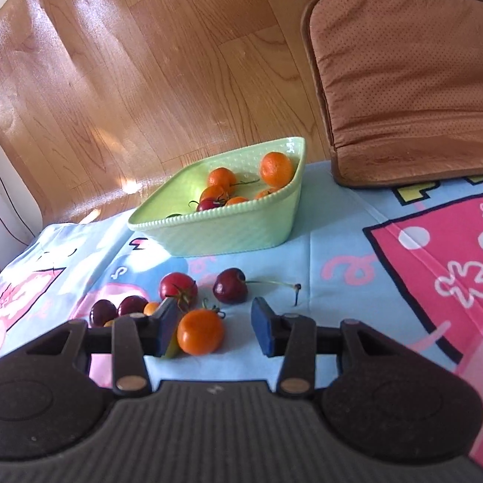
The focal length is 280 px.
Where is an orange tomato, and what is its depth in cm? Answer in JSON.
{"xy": [200, 333], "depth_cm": 16.0}
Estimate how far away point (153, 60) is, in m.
0.341
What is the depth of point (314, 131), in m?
0.369
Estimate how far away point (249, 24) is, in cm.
28.3
